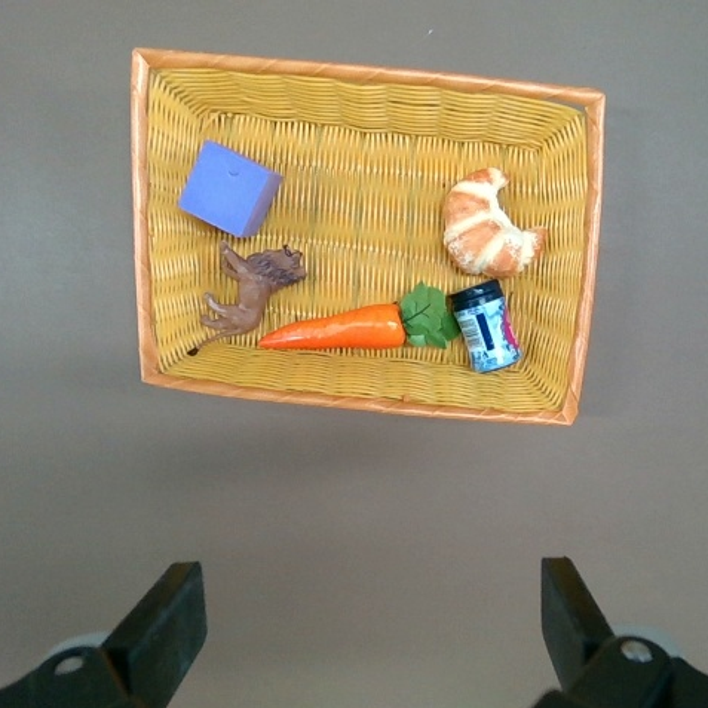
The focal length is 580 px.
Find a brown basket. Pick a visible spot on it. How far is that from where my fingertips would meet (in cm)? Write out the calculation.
Where the fingertips would meet: pixel (375, 567), depth: about 16.4 cm
Brown basket: pixel (368, 144), depth: about 53.4 cm
Forward = object depth - fingertip depth = 53.4 - 16.4 = 37.0 cm
Right of the fingertips: about -3.0 cm
Down from the fingertips: about -25.9 cm
Straight-line distance = sqrt(forward^2 + right^2 + down^2) = sqrt(37.0^2 + (-3.0)^2 + (-25.9)^2) = 45.3 cm
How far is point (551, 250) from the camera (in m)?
0.53
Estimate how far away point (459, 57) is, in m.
0.53
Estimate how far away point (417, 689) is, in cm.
61.7
